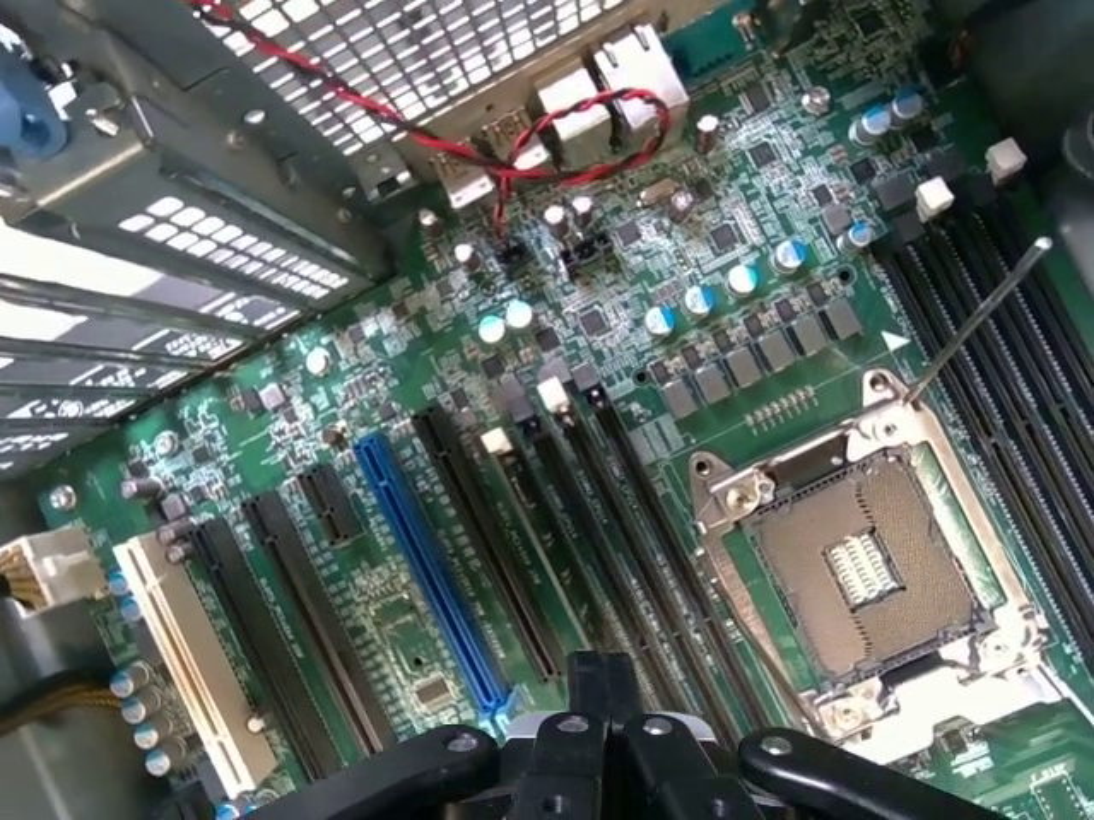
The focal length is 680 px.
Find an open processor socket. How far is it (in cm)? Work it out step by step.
Position in the image: (872, 573)
Edge pixels: (798, 445), (944, 723)
Span in the image = √((944 - 798)² + (723 - 445)²) = 314 px
True span ≈ 8.7 cm
Distance from the camera = focal length × true span / span in the image = 680 × 8.7 / 314 = 18.8 cm
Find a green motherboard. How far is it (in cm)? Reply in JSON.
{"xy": [718, 291], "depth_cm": 20.2}
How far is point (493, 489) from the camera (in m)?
0.211
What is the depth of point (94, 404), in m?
0.198
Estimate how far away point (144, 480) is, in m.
0.216
